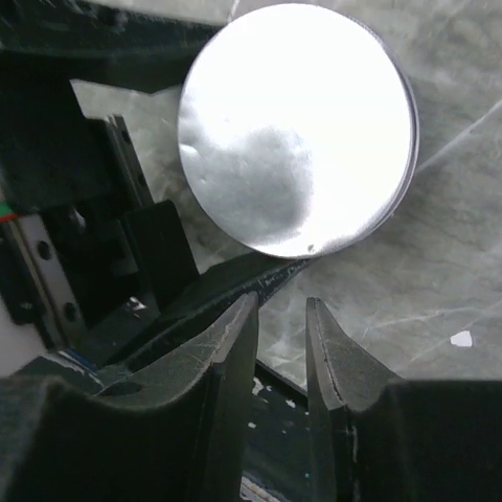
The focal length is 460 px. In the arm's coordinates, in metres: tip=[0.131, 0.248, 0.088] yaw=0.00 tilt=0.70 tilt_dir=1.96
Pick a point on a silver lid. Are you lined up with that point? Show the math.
Silver lid: pixel (299, 117)
Spot straight below the gripper: (335, 250)
Offset right in the picture ≈ 0.003 m
Offset up in the picture ≈ 0.060 m
Picture right, in the arm's axes = (cos(yaw), sin(yaw)) = (cos(0.00), sin(0.00)) = (1.000, 0.000)
Picture up, in the arm's axes = (-sin(yaw), cos(yaw)) = (0.000, 1.000)
Move = offset right × picture right + offset up × picture up = 0.003 × (1.000, 0.000) + 0.060 × (0.000, 1.000) = (0.003, 0.060) m
Target = tip + move = (0.131, 0.248) + (0.003, 0.060) = (0.134, 0.308) m
Length of the move = √(0.003² + 0.060²) = 0.060 m
Lined up (within 0.02 m)? 0.060 ≥ 0.02, so no
